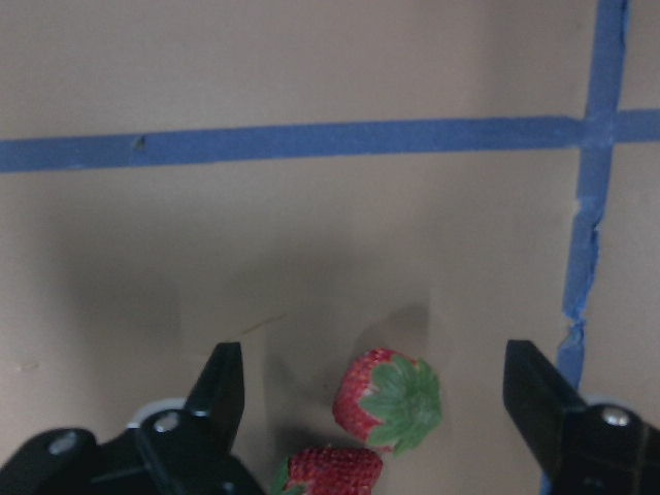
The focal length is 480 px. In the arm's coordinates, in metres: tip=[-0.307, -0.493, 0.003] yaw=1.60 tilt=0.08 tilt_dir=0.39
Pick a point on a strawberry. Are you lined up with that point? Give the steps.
Strawberry: at (386, 404)
Going straight down, the gripper lands at: (372, 362)
Error right in the picture ≈ 0.002 m
Error up in the picture ≈ -0.001 m
Picture right, in the arm's axes = (cos(yaw), sin(yaw)) = (cos(1.60), sin(1.60)) = (-0.029, 1.000)
Picture up, in the arm's axes = (-sin(yaw), cos(yaw)) = (-1.000, -0.029)
Move = error right × picture right + error up × picture up = 0.002 × (-0.029, 1.000) + (-0.001) × (-1.000, -0.029) = (0.001, 0.002) m
Goal = tip + move = (-0.307, -0.493) + (0.001, 0.002) = (-0.306, -0.491) m
Length of the move = √(0.001² + 0.002²) = 0.002 m
Lined up (within 0.02 m)? 0.002 < 0.02, so yes
